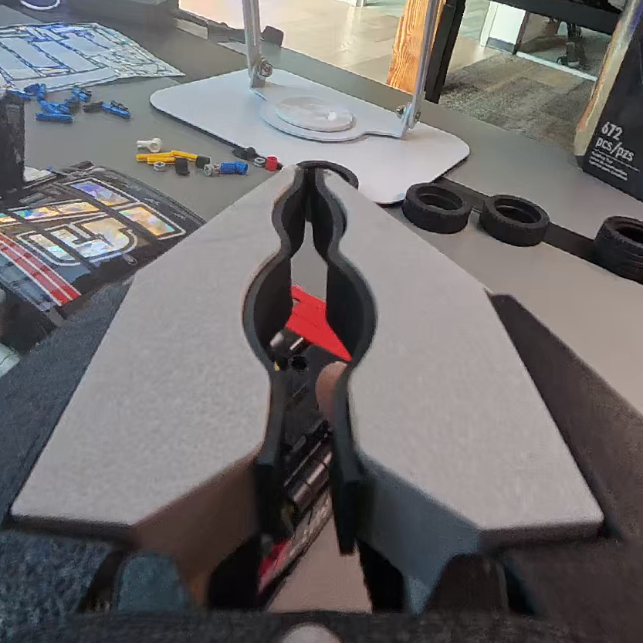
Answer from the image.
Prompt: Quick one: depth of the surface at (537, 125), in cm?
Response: 266.3 cm from the camera.

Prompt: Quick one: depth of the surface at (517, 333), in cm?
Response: 8.9 cm from the camera.

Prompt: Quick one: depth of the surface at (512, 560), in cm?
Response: 6.5 cm from the camera.

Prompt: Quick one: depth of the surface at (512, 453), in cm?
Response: 7.4 cm from the camera.

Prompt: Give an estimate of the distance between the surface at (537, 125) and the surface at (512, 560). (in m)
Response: approx 2.913 m

